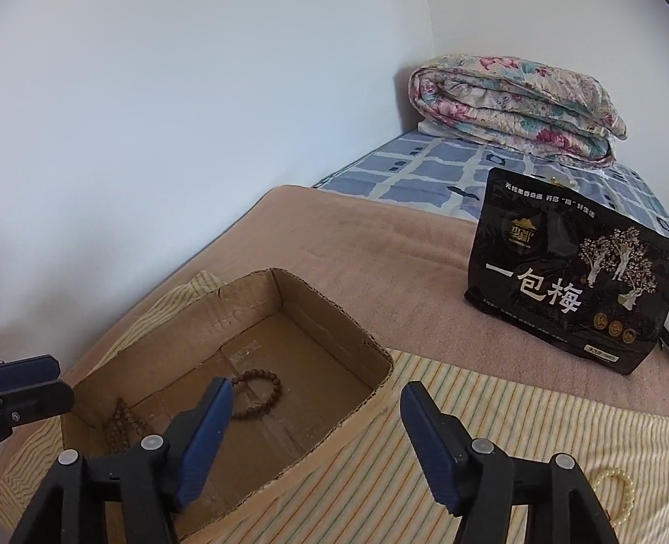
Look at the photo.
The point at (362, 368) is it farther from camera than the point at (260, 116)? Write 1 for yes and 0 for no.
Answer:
0
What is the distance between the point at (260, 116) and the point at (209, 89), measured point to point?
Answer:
Around 12.3 cm.
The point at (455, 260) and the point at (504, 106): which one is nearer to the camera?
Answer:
The point at (455, 260).
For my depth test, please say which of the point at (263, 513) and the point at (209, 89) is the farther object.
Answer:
The point at (209, 89).
